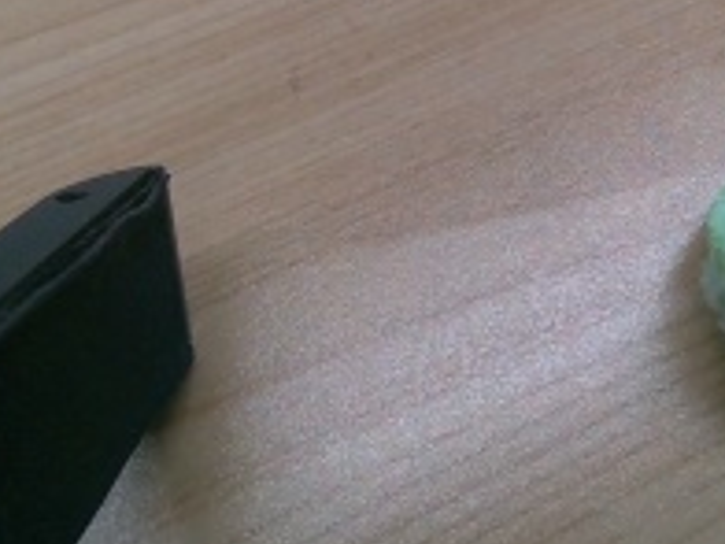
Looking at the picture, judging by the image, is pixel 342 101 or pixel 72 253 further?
pixel 342 101

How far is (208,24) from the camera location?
120 mm

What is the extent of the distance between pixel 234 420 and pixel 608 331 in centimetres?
4.6

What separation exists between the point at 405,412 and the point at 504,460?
1.3 cm

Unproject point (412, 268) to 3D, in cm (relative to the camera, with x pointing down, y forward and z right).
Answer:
(-0.1, 10.3, 0.7)

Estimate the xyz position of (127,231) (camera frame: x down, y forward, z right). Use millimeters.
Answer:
(-4, 80, -22)

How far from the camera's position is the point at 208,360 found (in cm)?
10.3

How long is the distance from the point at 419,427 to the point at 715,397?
3.6 centimetres

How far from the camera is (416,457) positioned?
95mm

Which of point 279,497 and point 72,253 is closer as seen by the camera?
point 72,253

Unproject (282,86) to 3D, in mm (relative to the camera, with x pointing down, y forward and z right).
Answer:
(-26, 115, -11)

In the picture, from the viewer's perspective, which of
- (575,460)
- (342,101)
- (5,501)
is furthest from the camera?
(342,101)

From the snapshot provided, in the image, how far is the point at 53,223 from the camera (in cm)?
7.8

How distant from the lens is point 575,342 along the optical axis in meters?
0.097

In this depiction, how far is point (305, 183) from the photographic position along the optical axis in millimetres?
109

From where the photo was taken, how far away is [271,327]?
103 mm

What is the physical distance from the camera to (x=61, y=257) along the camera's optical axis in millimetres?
74

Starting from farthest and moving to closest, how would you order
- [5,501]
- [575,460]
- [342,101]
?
[342,101], [575,460], [5,501]

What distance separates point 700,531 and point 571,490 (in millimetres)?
15

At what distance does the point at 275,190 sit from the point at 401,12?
1.30 inches

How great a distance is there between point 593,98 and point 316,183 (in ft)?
0.131

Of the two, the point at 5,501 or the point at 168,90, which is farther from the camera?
the point at 168,90

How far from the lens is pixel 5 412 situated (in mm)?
66
